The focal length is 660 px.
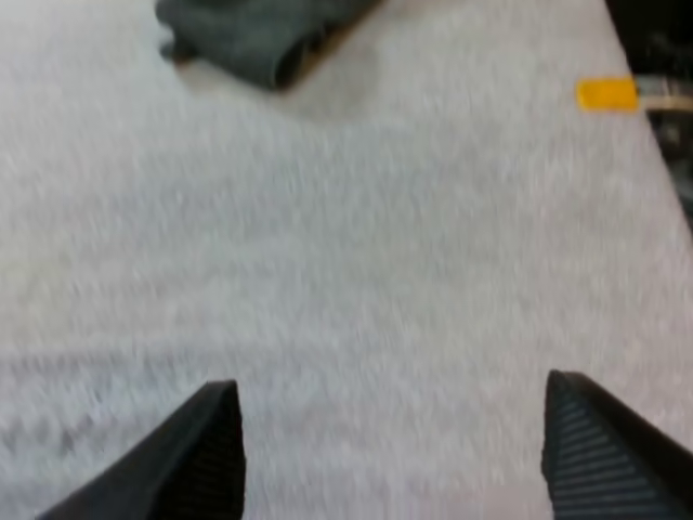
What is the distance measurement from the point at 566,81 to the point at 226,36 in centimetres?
22.5

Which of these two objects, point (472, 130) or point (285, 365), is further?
point (472, 130)

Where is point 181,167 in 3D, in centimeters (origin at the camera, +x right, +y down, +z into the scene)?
(-10.4, -6.2, 39.9)

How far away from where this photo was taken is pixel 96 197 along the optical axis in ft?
1.283

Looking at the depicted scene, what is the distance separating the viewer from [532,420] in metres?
0.281

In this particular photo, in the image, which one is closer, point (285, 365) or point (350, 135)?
point (285, 365)

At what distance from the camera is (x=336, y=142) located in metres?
0.398

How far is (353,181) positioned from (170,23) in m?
0.200

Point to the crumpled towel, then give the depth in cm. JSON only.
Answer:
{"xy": [255, 37], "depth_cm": 44.1}

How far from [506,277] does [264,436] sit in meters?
0.138

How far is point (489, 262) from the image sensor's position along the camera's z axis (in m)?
0.332

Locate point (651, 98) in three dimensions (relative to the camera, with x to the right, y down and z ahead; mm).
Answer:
(177, -103, 396)

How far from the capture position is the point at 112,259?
1.181 feet

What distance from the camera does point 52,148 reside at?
42.3 centimetres

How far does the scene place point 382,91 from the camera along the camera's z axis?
42.2 centimetres

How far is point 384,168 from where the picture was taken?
0.380 meters

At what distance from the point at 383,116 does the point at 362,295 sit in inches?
5.27
